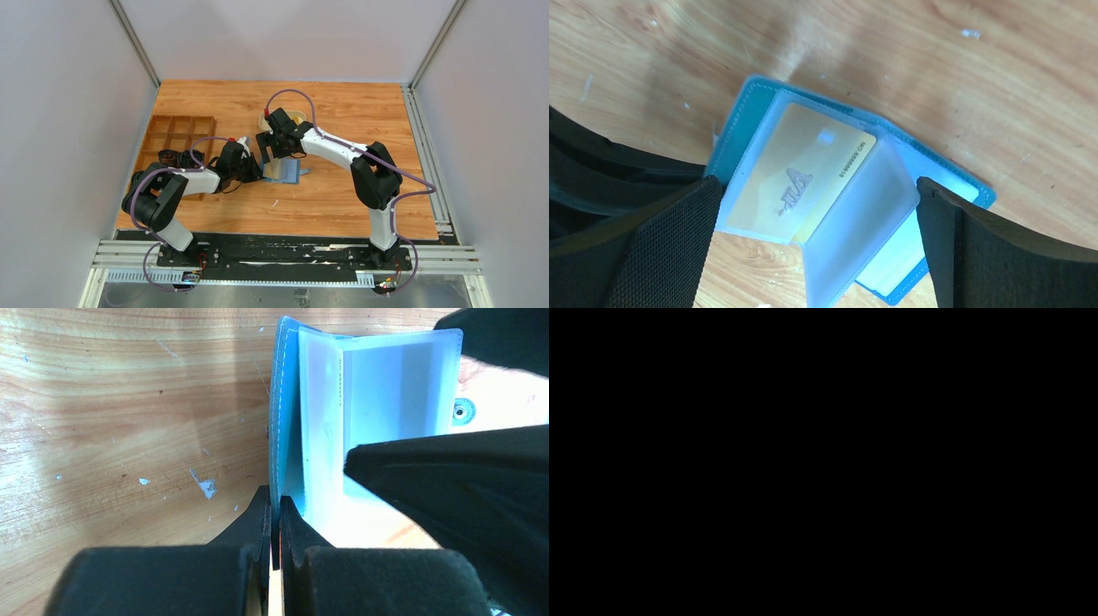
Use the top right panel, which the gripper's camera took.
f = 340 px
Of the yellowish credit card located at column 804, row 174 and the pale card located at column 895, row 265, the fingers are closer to the yellowish credit card.
